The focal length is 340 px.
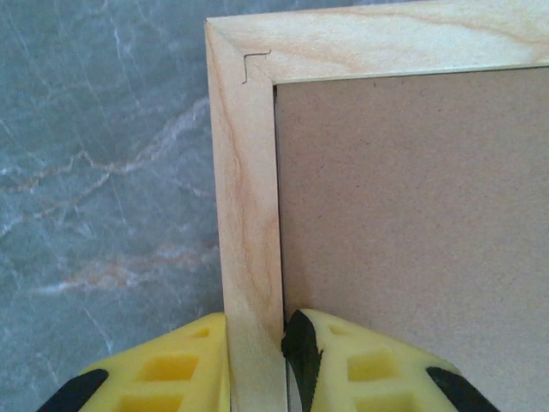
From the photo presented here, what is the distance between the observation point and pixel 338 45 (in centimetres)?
8.4

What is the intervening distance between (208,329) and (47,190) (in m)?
0.065

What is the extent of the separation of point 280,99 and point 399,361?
6.7 cm

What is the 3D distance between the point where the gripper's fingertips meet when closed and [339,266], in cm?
2.6

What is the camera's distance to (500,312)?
0.098 metres

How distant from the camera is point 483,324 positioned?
9.9 cm

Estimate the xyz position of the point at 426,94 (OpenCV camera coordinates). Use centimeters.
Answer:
(4.1, -3.0, 8.9)

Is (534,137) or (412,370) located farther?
(534,137)

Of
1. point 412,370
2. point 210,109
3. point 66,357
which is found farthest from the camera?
point 66,357

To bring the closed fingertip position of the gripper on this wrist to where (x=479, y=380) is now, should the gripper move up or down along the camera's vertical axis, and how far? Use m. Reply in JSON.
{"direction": "down", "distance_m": 0.018}

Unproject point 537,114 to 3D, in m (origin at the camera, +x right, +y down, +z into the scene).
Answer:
(0.072, -0.025, 0.090)

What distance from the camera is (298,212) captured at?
0.310ft

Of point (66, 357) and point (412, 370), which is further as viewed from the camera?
point (66, 357)

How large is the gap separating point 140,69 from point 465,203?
99 millimetres

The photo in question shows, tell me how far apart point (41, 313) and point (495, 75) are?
149 mm

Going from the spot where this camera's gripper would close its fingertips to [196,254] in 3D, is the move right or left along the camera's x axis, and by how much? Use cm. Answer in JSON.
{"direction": "left", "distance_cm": 2.3}

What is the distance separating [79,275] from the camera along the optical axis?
10.3cm

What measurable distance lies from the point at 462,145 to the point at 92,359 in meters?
0.129

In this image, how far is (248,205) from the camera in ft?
0.286

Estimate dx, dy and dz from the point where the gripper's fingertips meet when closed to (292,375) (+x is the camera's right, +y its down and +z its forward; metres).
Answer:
(0.005, 0.014, 0.003)

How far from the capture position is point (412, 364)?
0.209 feet

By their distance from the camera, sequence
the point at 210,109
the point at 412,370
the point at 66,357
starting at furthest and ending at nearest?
1. the point at 66,357
2. the point at 210,109
3. the point at 412,370

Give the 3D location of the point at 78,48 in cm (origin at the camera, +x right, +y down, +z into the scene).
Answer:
(-5.4, -4.4, 9.3)

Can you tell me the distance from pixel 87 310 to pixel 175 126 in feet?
0.208

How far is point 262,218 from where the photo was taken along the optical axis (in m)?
0.088

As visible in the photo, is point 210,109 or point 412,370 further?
point 210,109

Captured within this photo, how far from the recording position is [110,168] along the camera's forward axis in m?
0.098
